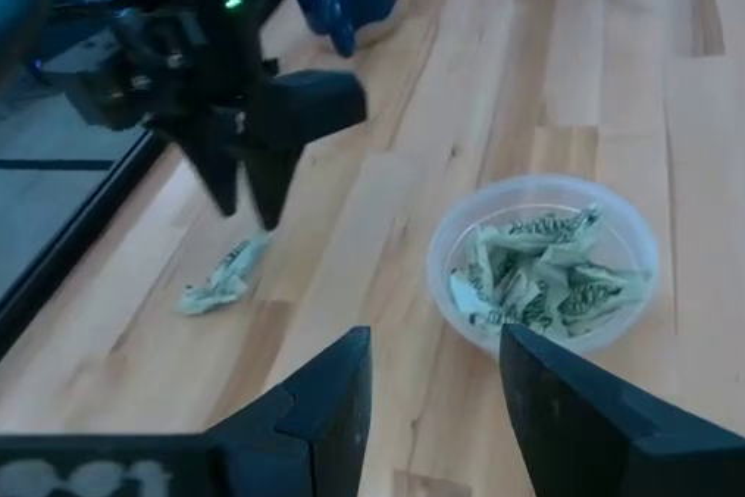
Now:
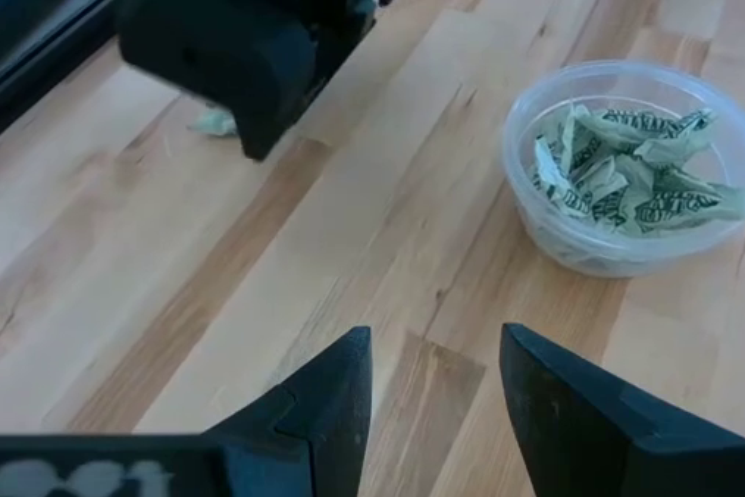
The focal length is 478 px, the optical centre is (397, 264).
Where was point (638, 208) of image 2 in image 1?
[561, 305]
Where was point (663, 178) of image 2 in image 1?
[574, 274]
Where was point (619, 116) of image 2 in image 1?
[523, 228]
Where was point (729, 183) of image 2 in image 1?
[634, 264]
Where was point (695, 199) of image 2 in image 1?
[603, 289]
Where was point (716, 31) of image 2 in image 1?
[599, 117]
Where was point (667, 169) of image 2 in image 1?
[574, 267]
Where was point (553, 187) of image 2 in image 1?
[473, 315]
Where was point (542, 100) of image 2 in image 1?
[456, 229]
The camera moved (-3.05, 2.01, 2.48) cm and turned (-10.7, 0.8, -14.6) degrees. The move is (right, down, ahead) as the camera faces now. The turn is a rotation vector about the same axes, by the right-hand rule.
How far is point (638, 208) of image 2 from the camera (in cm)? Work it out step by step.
In image 1: (561, 305)
Lens distortion: small
With the camera's turn undone = (561, 305) rotated by (10.7, -0.8, 14.6) degrees = (548, 255)
Shift in x = 548 - 638 = -90 px
Pixels from centre = 548 - 397 = 151 px
Depth = (focal length * move right - pixels from centre * move ahead) / shift = (478 * (-3.05) - 151 * 2.48) / (-90) = (-1457.9 - 374.48) / (-90) = -1832.38 / (-90) = 20.4 cm
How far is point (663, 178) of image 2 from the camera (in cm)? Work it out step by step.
In image 1: (574, 274)
Lens distortion: small
With the camera's turn undone = (574, 274) rotated by (10.7, -0.8, 14.6) degrees = (570, 229)
Shift in x = 570 - 663 = -93 px
Pixels from centre = 570 - 397 = 173 px
Depth = (focal length * move right - pixels from centre * move ahead) / shift = (478 * (-3.05) - 173 * 2.48) / (-93) = (-1457.9 - 429.04) / (-93) = -1886.94 / (-93) = 20.3 cm
